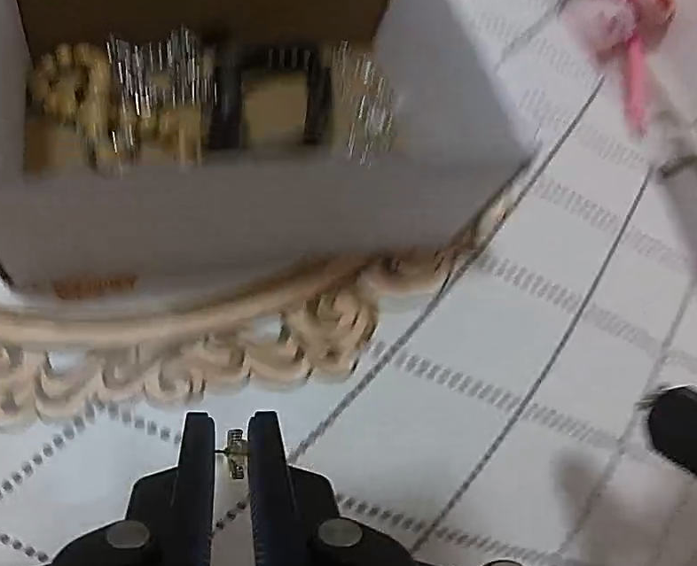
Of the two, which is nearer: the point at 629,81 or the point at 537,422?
the point at 537,422

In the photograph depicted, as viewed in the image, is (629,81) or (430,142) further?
(629,81)

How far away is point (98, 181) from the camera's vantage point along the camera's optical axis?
0.125 meters

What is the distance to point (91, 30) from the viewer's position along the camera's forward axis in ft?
0.656

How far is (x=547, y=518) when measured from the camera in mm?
200

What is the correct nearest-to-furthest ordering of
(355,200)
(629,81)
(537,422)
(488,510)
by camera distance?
(355,200) → (488,510) → (537,422) → (629,81)

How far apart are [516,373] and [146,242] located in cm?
15.4

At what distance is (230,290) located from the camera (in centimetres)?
19.4

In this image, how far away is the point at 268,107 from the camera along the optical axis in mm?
228

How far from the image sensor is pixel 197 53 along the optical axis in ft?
0.743

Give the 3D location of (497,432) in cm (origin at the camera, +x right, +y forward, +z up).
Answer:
(6.1, 20.7, -5.8)

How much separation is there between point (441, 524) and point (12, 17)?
0.254m

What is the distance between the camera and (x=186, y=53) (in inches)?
8.80

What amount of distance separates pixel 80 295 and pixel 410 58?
0.562 feet

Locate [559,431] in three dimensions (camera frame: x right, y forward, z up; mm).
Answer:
(93, 216, -62)

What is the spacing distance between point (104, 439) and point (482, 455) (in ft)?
0.458

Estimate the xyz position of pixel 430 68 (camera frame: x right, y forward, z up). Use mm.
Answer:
(38, 217, 89)

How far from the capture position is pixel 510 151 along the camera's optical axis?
0.176 meters

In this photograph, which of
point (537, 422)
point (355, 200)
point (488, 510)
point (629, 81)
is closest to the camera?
point (355, 200)

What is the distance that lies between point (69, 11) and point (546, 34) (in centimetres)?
29.2

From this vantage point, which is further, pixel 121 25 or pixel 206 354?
pixel 121 25

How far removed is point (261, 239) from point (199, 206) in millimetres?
35

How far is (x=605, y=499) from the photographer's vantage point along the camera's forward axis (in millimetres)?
212
